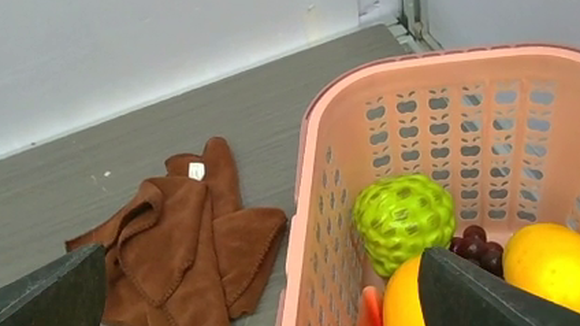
> Give the straight-line distance between the lime-green ball and the tool tip. In meters, please.
About 0.24 metres straight-line.
